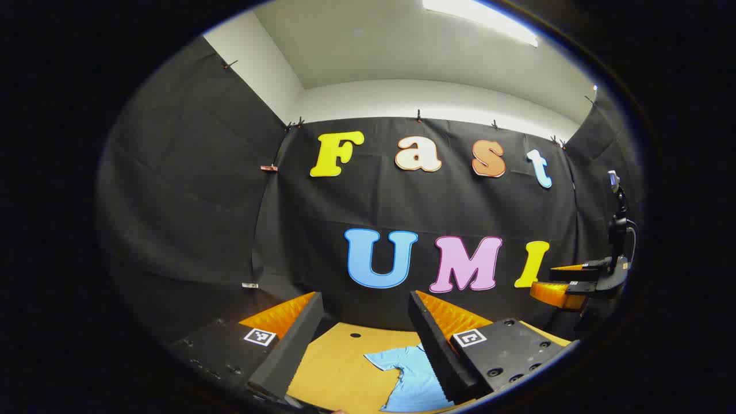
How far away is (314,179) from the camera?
98.5 centimetres

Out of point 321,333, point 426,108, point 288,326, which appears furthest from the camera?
point 426,108

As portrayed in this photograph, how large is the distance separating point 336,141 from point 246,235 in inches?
31.16

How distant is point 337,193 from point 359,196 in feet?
0.386

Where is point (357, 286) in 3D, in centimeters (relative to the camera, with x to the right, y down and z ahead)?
(-7.2, 41.8, 83.7)

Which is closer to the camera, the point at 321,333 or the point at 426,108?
the point at 321,333

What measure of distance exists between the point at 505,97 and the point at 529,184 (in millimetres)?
2121

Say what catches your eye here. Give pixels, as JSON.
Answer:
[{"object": "table", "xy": [340, 362]}]

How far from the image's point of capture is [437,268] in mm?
797

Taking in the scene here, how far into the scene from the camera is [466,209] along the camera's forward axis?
83.9 cm

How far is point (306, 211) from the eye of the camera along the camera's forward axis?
0.938 metres

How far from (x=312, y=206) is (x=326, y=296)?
549mm

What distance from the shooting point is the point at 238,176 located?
71.3 cm

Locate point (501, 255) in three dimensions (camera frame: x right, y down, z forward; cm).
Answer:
(65.7, 25.8, 75.4)

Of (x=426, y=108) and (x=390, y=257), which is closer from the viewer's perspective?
(x=390, y=257)

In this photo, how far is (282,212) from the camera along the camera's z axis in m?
0.957

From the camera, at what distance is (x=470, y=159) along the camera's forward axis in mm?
904

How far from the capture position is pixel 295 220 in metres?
0.940
